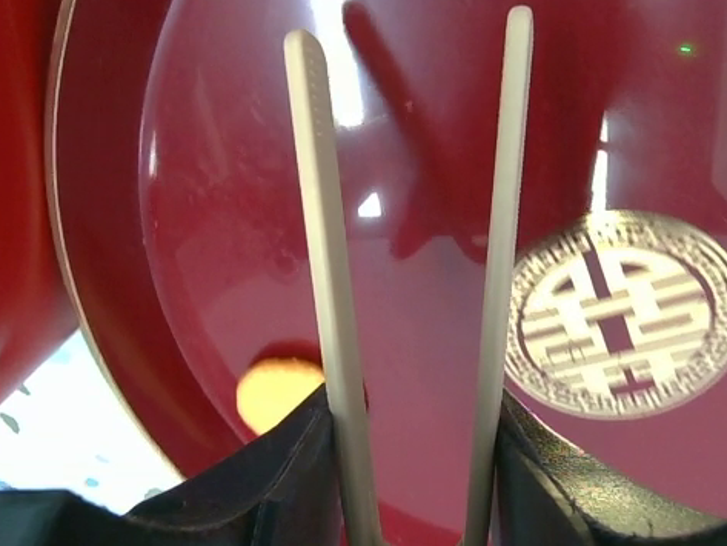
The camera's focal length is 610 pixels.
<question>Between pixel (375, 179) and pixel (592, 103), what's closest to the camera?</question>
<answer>Pixel (592, 103)</answer>
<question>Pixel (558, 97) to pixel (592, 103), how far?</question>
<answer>~0.8 centimeters</answer>
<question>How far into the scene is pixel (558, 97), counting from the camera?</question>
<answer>~13.8 centimeters</answer>
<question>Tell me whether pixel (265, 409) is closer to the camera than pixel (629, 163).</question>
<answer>No</answer>
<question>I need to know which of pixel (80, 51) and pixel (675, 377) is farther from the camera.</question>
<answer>Pixel (675, 377)</answer>
